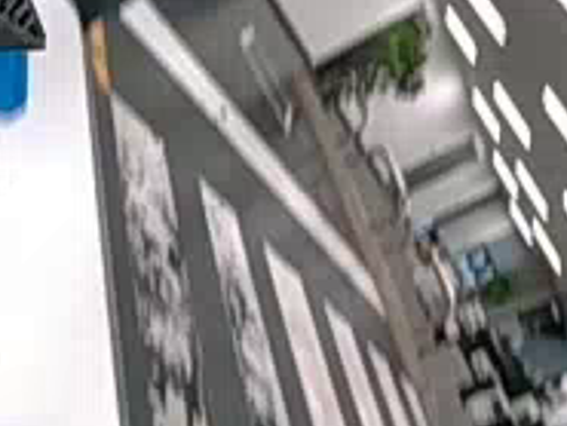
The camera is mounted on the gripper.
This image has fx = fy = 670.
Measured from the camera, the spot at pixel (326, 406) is 3.643 meters away.
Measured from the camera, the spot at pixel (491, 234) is 7.557 meters away.
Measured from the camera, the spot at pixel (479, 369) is 7.176 meters away.
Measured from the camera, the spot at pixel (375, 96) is 8.080 meters away.
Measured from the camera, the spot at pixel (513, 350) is 7.188 meters away.
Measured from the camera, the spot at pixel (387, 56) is 8.087 meters away.
